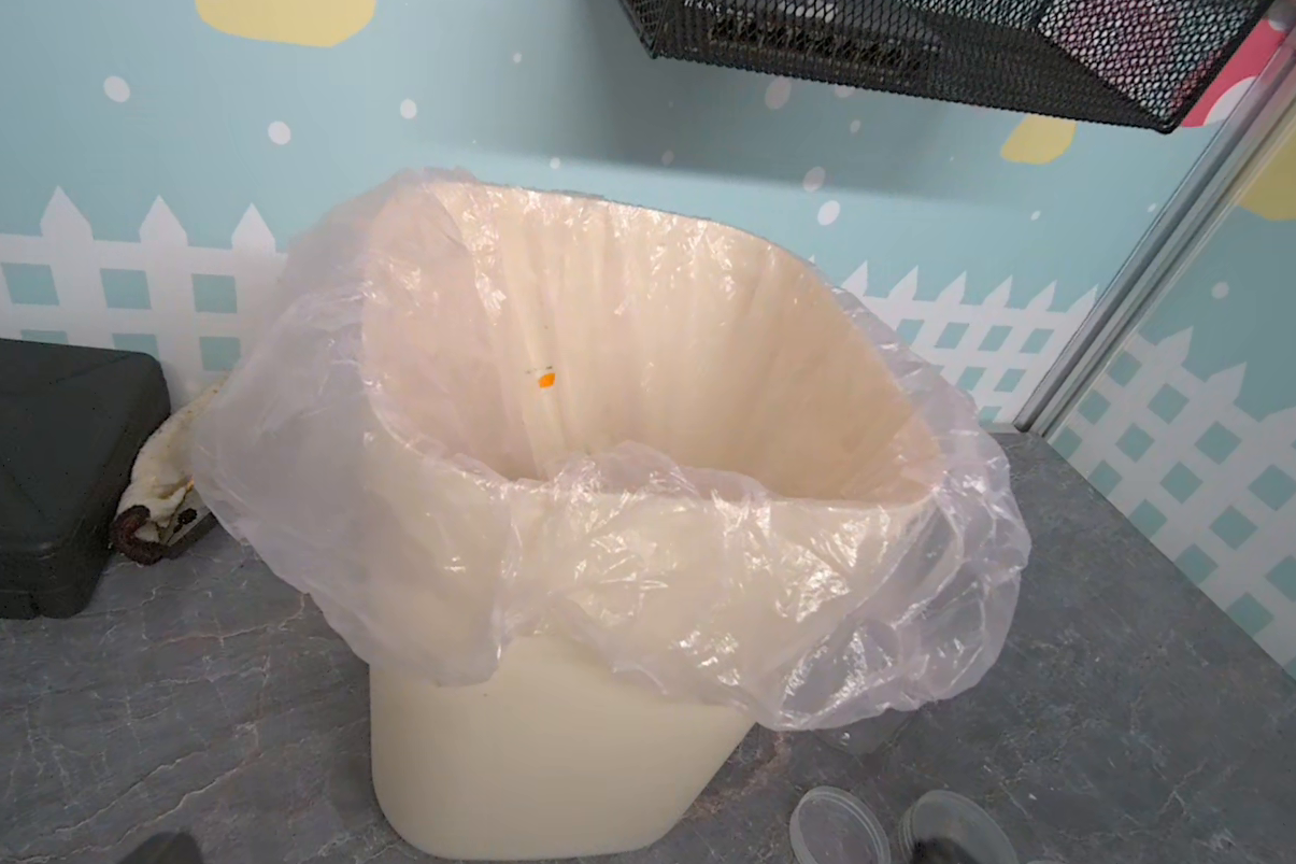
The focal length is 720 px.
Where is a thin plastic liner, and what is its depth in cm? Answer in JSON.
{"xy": [563, 415], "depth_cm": 42.3}
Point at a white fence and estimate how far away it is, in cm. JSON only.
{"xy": [1157, 420], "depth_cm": 76.8}
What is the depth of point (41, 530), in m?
0.40
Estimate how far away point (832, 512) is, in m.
0.20
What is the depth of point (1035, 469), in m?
0.78
